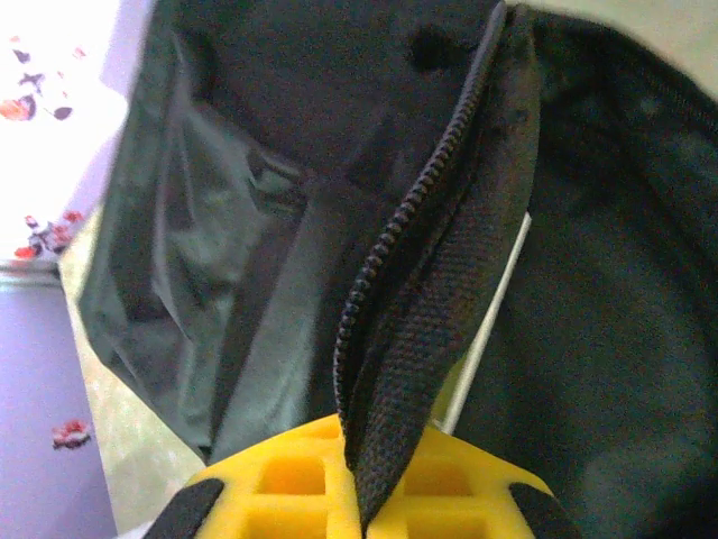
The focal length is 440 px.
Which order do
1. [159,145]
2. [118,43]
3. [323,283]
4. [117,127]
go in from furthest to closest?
[117,127] → [118,43] → [159,145] → [323,283]

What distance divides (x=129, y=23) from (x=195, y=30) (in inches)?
8.37

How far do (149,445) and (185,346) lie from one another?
239 mm

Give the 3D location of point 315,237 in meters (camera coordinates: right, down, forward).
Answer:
(-0.020, -0.015, 0.207)

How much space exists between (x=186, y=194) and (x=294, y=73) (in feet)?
0.291

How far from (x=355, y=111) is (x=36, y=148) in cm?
42.6

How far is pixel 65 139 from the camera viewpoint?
0.473m

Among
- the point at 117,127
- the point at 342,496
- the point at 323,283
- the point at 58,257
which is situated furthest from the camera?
the point at 58,257

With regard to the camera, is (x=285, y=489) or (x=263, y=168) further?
(x=263, y=168)

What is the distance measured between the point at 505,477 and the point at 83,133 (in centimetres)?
54.9

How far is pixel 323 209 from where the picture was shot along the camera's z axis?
206 millimetres

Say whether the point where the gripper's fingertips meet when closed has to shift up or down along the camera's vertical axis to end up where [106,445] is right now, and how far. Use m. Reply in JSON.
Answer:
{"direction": "down", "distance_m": 0.166}

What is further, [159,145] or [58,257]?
[58,257]

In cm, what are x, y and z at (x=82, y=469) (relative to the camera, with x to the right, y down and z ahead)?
(-34.4, 25.0, 54.3)

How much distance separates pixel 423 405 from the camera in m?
0.062

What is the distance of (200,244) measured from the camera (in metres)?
0.245

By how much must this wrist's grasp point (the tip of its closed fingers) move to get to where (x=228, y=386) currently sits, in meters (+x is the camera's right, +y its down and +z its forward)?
(-0.076, 0.038, 0.158)

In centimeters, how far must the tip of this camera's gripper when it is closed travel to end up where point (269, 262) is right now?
14.1

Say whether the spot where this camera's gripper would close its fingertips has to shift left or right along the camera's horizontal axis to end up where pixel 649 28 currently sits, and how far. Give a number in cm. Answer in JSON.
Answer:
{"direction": "right", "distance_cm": 14.2}

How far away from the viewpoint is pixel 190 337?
25.6 centimetres

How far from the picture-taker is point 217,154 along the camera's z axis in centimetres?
22.4

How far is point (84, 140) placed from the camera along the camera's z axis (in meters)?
0.483

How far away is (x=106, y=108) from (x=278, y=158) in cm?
35.6

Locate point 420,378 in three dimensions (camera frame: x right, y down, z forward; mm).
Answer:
(9, 16, 62)

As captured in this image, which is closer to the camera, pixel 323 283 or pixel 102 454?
pixel 323 283

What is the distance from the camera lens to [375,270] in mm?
65

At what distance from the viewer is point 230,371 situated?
0.250m
